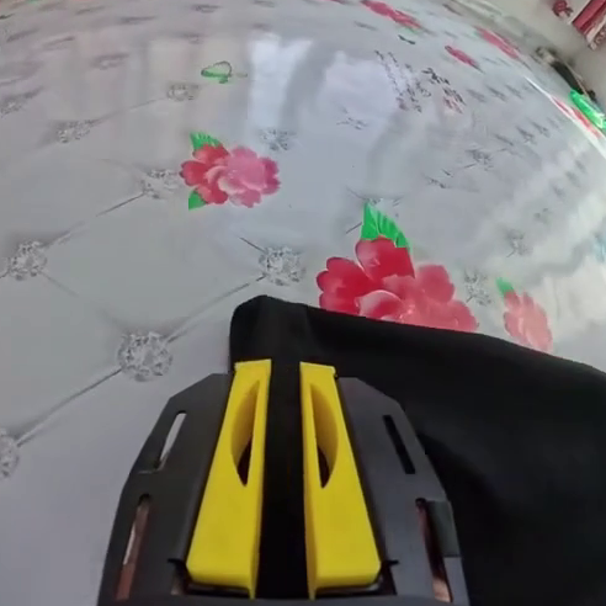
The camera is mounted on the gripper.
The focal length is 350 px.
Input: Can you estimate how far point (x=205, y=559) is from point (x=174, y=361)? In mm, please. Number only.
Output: 144
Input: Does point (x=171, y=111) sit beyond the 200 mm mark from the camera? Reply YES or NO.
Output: YES.
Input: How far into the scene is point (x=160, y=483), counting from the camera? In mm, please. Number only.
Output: 69
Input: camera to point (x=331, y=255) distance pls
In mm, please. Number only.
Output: 250
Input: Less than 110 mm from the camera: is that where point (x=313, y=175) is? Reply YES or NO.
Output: NO.
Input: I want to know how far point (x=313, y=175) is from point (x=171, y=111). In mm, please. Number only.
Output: 140
